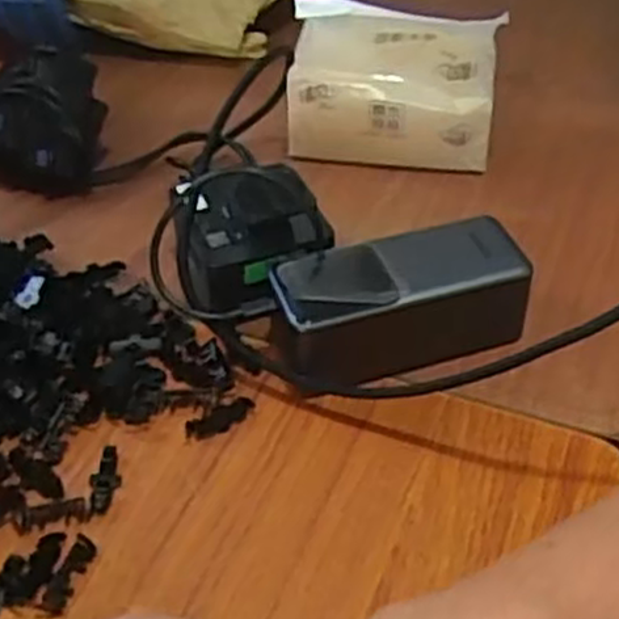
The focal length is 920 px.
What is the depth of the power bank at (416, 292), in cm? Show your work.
Edge pixels: (270, 339), (532, 267)
Physical size ≈ 14.1 cm
Size in the image = √((532 − 270)² + (339 − 267)²) = 272 px
Depth = focal length × physical size ÷ size in the image = 920 × 14.1 ÷ 272 = 47.7 cm
